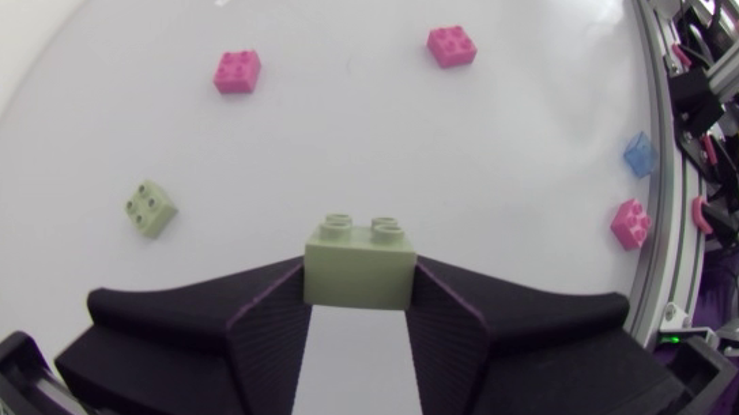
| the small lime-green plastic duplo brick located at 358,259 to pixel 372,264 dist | 0.004 m |
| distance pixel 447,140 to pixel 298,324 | 0.177 m |
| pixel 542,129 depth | 0.225 m |
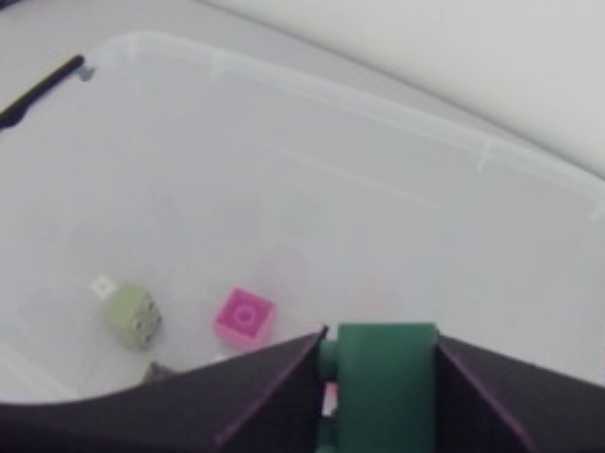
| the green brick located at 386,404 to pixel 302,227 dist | 0.205 m |
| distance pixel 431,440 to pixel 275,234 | 0.226 m |
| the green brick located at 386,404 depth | 0.091 m |
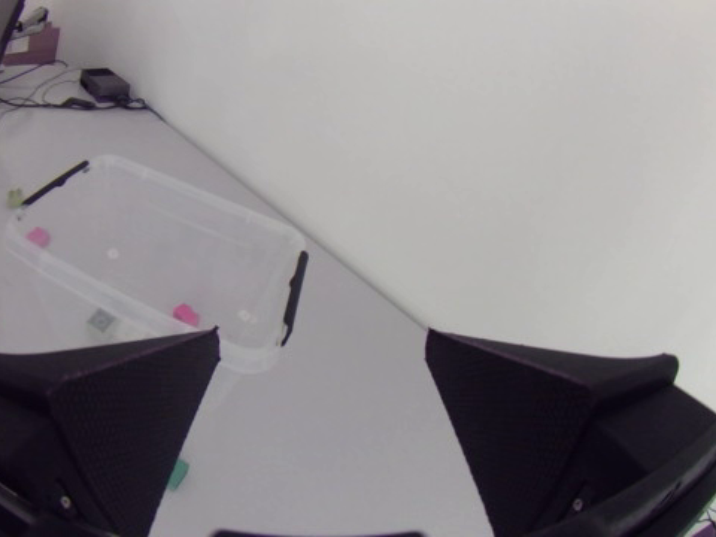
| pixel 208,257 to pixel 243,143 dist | 0.399 m |
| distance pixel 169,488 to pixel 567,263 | 0.645 m |
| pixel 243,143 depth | 0.714 m |
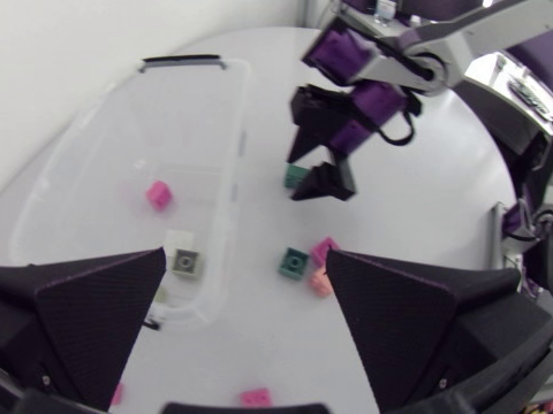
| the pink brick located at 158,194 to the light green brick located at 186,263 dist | 0.107 m |
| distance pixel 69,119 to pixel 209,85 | 0.425 m |
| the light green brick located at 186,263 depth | 0.303 m |
